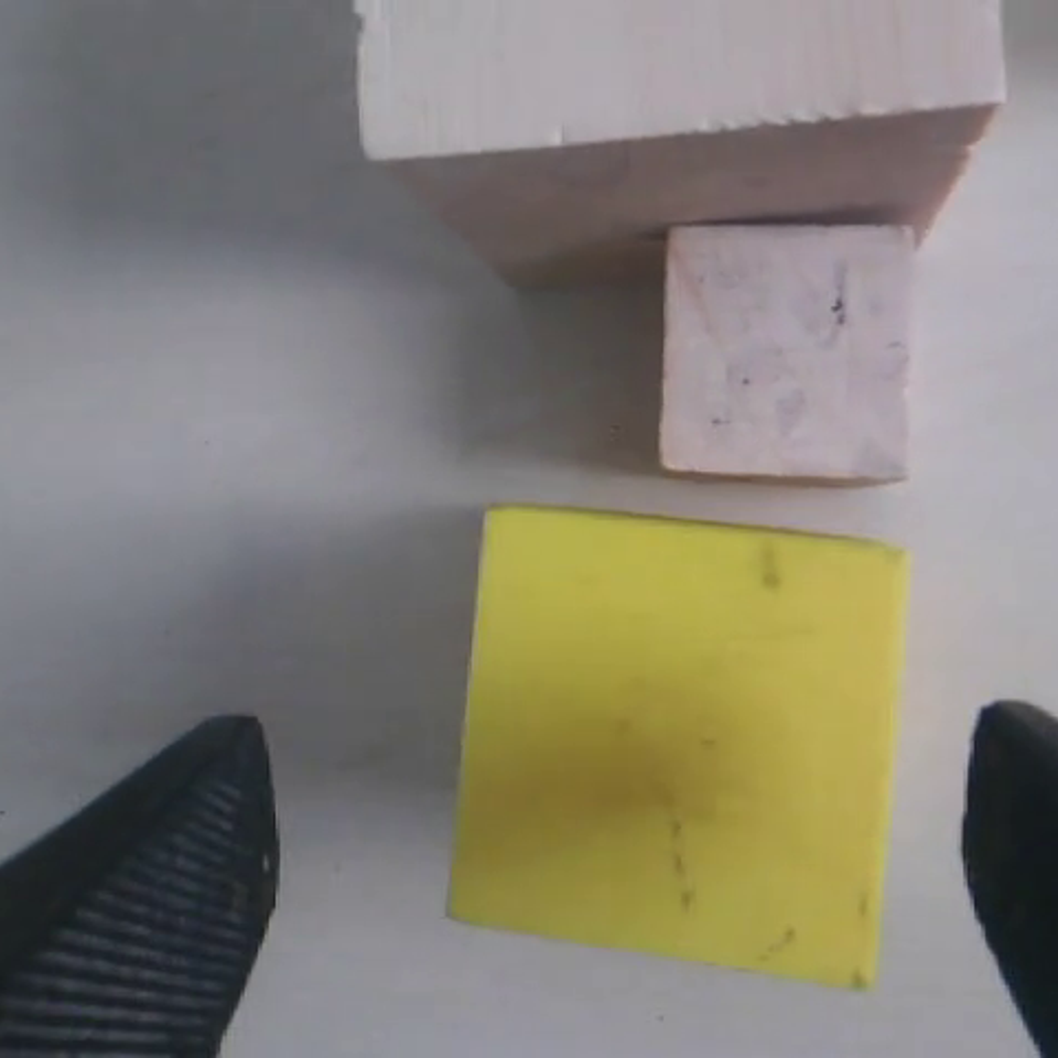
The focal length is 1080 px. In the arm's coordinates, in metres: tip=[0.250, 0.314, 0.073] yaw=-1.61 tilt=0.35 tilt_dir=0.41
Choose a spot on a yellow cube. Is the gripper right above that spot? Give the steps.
Yellow cube: pixel (686, 682)
Spot straight below the gripper: (649, 717)
Offset right in the picture ≈ 0.006 m
Offset up in the picture ≈ 0.005 m
Picture right, in the arm's axes = (cos(yaw), sin(yaw)) = (cos(-1.61), sin(-1.61)) = (-0.039, -0.999)
Picture up, in the arm's axes = (-sin(yaw), cos(yaw)) = (0.999, -0.039)
Move = offset right × picture right + offset up × picture up = 0.006 × (-0.039, -0.999) + 0.005 × (0.999, -0.039) = (0.005, -0.006) m
New position = tip + move = (0.250, 0.314) + (0.005, -0.006) = (0.255, 0.308) m
Length of the move = √(0.005² + (-0.006)²) = 0.008 m
Lined up (within 0.02 m)? 0.008 < 0.02, so yes
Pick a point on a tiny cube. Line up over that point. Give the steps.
Tiny cube: pixel (783, 318)
Spot straight below the gripper: (649, 717)
Offset right in the picture ≈ 0.018 m
Offset up in the picture ≈ 0.059 m
Picture right, in the arm's axes = (cos(yaw), sin(yaw)) = (cos(-1.61), sin(-1.61)) = (-0.039, -0.999)
Picture up, in the arm's axes = (-sin(yaw), cos(yaw)) = (0.999, -0.039)
Move = offset right × picture right + offset up × picture up = 0.018 × (-0.039, -0.999) + 0.059 × (0.999, -0.039) = (0.058, -0.020) m
New position = tip + move = (0.250, 0.314) + (0.058, -0.020) = (0.308, 0.294) m
Length of the move = √(0.058² + (-0.020)²) = 0.061 m
Lined up before the move (within 0.02 m)? 0.061 ≥ 0.02, so no
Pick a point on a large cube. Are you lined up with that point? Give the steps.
Large cube: pixel (569, 131)
Spot straight below the gripper: (649, 717)
Offset right in the picture ≈ -0.010 m
Offset up in the picture ≈ 0.078 m
Picture right, in the arm's axes = (cos(yaw), sin(yaw)) = (cos(-1.61), sin(-1.61)) = (-0.039, -0.999)
Picture up, in the arm's axes = (-sin(yaw), cos(yaw)) = (0.999, -0.039)
Move = offset right × picture right + offset up × picture up = -0.010 × (-0.039, -0.999) + 0.078 × (0.999, -0.039) = (0.078, 0.007) m
New position = tip + move = (0.250, 0.314) + (0.078, 0.007) = (0.328, 0.321) m
Length of the move = √(0.078² + 0.007²) = 0.078 m
Lined up (within 0.02 m)? 0.078 ≥ 0.02, so no
